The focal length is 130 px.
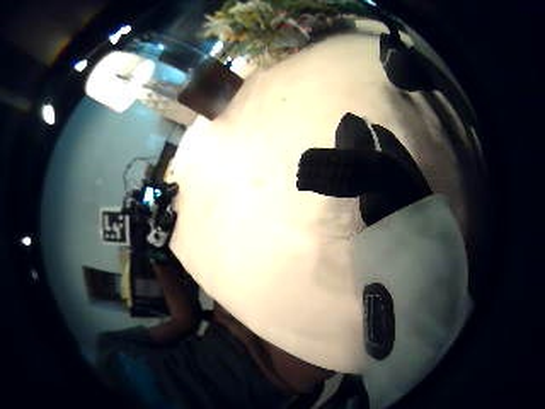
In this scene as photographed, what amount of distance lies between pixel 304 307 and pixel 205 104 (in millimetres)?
332

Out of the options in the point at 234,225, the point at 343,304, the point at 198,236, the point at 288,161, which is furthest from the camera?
the point at 198,236

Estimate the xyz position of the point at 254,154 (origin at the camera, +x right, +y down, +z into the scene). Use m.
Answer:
(-0.008, -0.051, 0.106)

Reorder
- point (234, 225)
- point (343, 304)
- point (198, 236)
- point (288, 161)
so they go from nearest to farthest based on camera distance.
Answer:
point (343, 304) < point (288, 161) < point (234, 225) < point (198, 236)

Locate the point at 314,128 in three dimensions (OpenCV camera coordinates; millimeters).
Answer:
(31, -52, 69)

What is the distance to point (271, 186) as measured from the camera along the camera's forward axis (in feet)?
0.293

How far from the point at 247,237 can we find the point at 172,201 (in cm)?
30.7

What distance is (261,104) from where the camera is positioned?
0.114 m

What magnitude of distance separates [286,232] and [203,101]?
28.8 cm

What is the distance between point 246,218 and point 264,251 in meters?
0.031

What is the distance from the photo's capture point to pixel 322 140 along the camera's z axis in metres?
0.065

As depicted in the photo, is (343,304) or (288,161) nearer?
(343,304)

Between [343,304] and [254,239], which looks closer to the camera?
[343,304]

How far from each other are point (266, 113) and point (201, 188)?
0.428 feet

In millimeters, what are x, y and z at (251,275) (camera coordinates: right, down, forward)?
(-9, 46, 92)

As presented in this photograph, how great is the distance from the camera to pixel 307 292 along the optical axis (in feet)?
0.207

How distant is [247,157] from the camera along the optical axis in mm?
112

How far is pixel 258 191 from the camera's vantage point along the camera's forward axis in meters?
0.098

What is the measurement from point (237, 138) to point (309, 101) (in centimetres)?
8.5

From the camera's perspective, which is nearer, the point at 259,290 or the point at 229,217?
the point at 259,290

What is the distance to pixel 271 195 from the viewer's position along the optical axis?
0.291ft

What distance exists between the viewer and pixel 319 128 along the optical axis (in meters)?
0.067

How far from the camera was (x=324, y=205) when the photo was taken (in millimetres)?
65
